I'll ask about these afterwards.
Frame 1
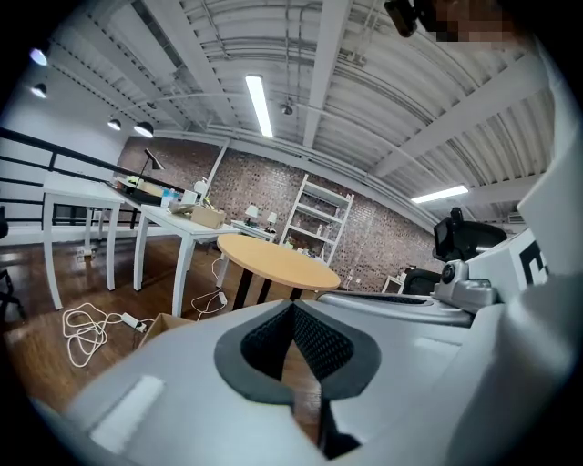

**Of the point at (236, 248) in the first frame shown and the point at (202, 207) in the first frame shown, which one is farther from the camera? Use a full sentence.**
Given the point at (202, 207) in the first frame shown and the point at (236, 248) in the first frame shown, the farther one from the lens is the point at (202, 207) in the first frame shown.

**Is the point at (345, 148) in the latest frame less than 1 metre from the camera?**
no

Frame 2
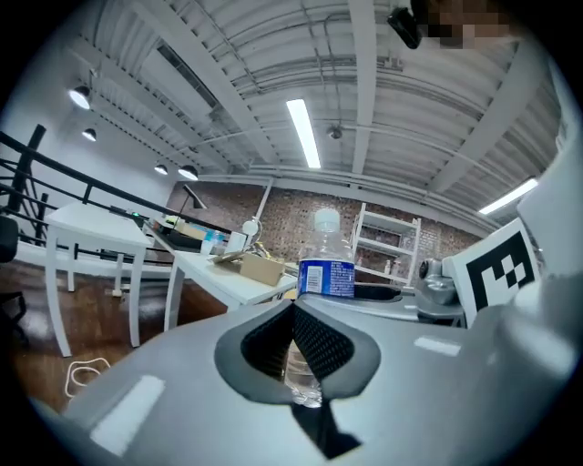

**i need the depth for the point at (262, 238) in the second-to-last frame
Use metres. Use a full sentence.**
From the look of it, the point at (262, 238) in the second-to-last frame is 2.32 metres from the camera.

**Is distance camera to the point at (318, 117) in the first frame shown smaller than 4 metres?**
yes

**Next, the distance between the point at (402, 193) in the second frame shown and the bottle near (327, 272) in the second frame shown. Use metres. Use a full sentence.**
The distance separating the point at (402, 193) in the second frame shown and the bottle near (327, 272) in the second frame shown is roughly 2.96 metres.

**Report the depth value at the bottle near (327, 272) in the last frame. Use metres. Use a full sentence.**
In camera coordinates, the bottle near (327, 272) in the last frame has a depth of 0.13 metres.

